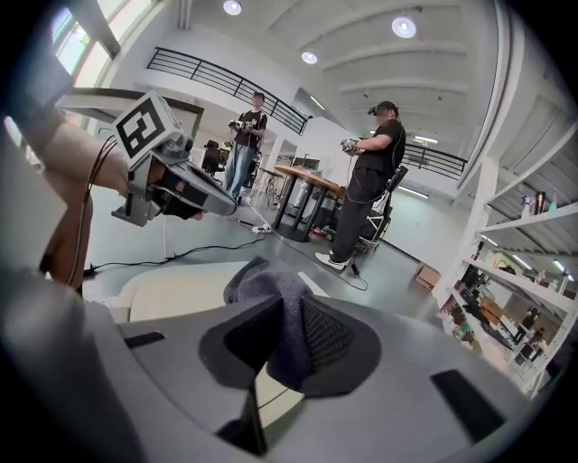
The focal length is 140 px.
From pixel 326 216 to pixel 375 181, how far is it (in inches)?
46.25

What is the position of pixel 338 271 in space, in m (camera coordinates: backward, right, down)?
(-1.250, 0.463, 0.437)

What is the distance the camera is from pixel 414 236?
398.5 centimetres

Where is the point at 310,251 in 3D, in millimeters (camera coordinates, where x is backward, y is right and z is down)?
(-1473, 214, 275)

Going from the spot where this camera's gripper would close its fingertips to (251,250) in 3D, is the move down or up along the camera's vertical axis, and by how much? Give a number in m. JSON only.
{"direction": "down", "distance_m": 0.132}

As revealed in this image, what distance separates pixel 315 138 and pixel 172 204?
5.384m

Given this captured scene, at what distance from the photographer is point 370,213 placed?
2.336 meters

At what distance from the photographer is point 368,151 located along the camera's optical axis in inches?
38.66

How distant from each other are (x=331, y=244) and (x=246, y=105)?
5116 mm

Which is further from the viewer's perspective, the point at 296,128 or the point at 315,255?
the point at 296,128

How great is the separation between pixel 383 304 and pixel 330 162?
4.035 meters

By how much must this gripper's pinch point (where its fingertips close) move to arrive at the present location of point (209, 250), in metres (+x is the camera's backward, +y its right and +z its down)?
(-0.723, -0.536, 0.109)

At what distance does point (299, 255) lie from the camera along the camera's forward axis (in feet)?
4.227

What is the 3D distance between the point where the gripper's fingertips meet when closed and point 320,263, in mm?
1251

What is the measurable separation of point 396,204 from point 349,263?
4.704m

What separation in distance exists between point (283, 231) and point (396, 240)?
16.453ft

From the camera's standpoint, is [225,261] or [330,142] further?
[330,142]

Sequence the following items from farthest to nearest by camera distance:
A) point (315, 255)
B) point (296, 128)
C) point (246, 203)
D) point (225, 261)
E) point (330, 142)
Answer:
point (296, 128)
point (330, 142)
point (246, 203)
point (315, 255)
point (225, 261)

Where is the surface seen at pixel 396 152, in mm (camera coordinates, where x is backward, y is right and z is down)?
(-864, 870, -611)

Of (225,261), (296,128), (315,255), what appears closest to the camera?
(225,261)

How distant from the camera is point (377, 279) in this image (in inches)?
53.81

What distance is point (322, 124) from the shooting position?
4205mm

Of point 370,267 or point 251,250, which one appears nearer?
point 251,250

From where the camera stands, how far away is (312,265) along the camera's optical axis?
3.925ft

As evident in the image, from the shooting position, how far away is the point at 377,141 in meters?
0.853

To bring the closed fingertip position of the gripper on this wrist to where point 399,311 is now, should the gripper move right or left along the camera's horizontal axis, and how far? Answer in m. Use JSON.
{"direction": "right", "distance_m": 0.963}

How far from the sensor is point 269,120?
165.50 inches
